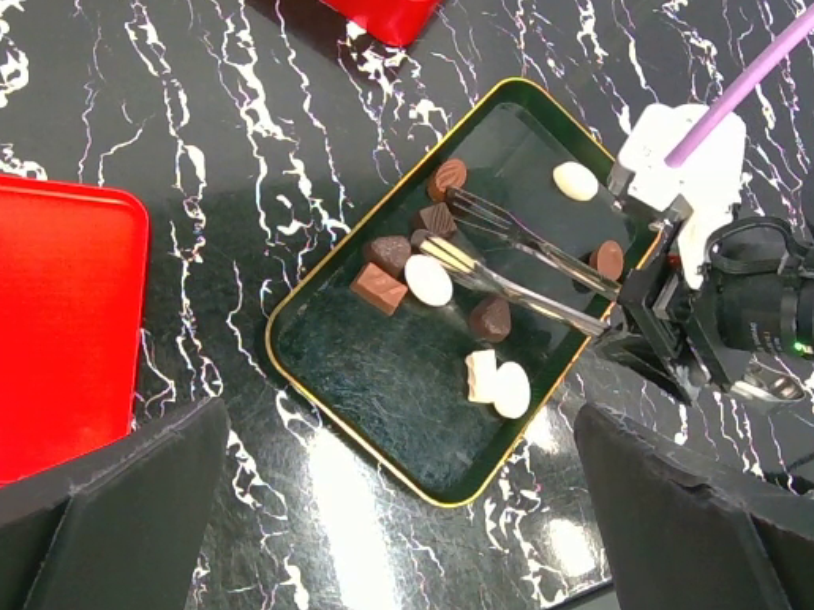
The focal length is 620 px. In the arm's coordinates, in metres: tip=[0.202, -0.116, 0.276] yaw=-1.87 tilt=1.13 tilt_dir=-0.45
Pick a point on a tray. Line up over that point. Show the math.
Tray: pixel (388, 378)
Going straight down, the gripper lands at: (280, 461)
Error right in the picture ≈ 0.070 m
Error up in the picture ≈ 0.058 m
Picture right, in the arm's axes = (cos(yaw), sin(yaw)) = (cos(-1.87), sin(-1.87)) = (-0.295, -0.956)
Picture up, in the arm's axes = (-sin(yaw), cos(yaw)) = (0.956, -0.295)
Move = error right × picture right + error up × picture up = 0.070 × (-0.295, -0.956) + 0.058 × (0.956, -0.295) = (0.035, -0.084) m
Goal = tip + move = (0.202, -0.116) + (0.035, -0.084) = (0.237, -0.200) m
Distance to move = √(0.035² + (-0.084)²) = 0.091 m
Already lined up (within 0.02 m)? 0.091 ≥ 0.02, so no
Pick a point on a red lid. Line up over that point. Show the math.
Red lid: pixel (22, 269)
Going straight down, the gripper lands at: (280, 461)
Error right in the picture ≈ -0.163 m
Error up in the picture ≈ 0.112 m
Picture right, in the arm's axes = (cos(yaw), sin(yaw)) = (cos(-1.87), sin(-1.87)) = (-0.295, -0.956)
Picture up, in the arm's axes = (-sin(yaw), cos(yaw)) = (0.956, -0.295)
Move = error right × picture right + error up × picture up = -0.163 × (-0.295, -0.956) + 0.112 × (0.956, -0.295) = (0.155, 0.123) m
Goal = tip + move = (0.202, -0.116) + (0.155, 0.123) = (0.357, 0.007) m
Distance to move = √(0.155² + 0.123²) = 0.198 m
Already lined up (within 0.02 m)? 0.198 ≥ 0.02, so no
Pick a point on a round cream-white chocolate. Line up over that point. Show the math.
Round cream-white chocolate: pixel (427, 277)
Going straight down, the gripper lands at: (280, 461)
Error right in the picture ≈ 0.093 m
Error up in the picture ≈ 0.129 m
Picture right, in the arm's axes = (cos(yaw), sin(yaw)) = (cos(-1.87), sin(-1.87)) = (-0.295, -0.956)
Picture up, in the arm's axes = (-sin(yaw), cos(yaw)) = (0.956, -0.295)
Move = error right × picture right + error up × picture up = 0.093 × (-0.295, -0.956) + 0.129 × (0.956, -0.295) = (0.096, -0.127) m
Goal = tip + move = (0.202, -0.116) + (0.096, -0.127) = (0.298, -0.243) m
Distance to move = √(0.096² + (-0.127)²) = 0.159 m
Already lined up (within 0.02 m)? 0.159 ≥ 0.02, so no
